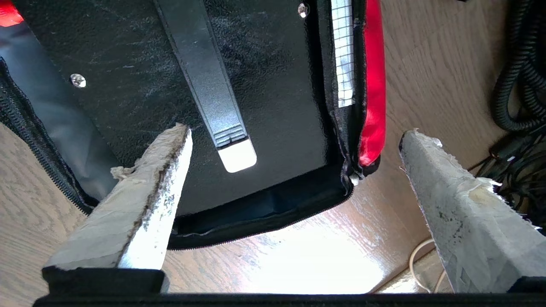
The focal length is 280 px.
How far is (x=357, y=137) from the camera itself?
0.727 ft

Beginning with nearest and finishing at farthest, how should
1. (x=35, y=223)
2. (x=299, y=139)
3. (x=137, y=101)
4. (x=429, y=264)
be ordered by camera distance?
(x=137, y=101) < (x=299, y=139) < (x=35, y=223) < (x=429, y=264)

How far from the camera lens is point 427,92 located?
40.8 cm

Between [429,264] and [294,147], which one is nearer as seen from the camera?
[294,147]

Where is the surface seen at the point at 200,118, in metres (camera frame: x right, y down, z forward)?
(-0.052, -0.025, 0.194)

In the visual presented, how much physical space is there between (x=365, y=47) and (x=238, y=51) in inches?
3.46

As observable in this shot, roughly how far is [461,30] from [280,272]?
0.481 m

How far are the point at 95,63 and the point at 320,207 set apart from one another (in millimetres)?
196

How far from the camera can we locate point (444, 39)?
0.375m

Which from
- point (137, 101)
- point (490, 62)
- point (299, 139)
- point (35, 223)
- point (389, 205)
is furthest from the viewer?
point (389, 205)

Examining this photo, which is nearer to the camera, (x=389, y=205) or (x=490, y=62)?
(x=490, y=62)

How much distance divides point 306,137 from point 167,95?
0.109 m

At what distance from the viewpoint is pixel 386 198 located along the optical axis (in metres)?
0.494

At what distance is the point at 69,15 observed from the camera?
14.7 centimetres

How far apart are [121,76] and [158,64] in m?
0.023

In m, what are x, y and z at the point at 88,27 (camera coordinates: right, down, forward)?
(-0.103, -0.070, 0.152)

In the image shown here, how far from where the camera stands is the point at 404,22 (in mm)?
348

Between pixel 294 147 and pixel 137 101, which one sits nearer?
pixel 137 101

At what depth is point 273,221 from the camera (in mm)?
238

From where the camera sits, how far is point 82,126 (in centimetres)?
18.1

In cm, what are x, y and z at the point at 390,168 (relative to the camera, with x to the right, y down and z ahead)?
(19.4, 2.3, 46.1)

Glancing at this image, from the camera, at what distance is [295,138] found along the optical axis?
22.3 cm

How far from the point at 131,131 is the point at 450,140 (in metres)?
0.491
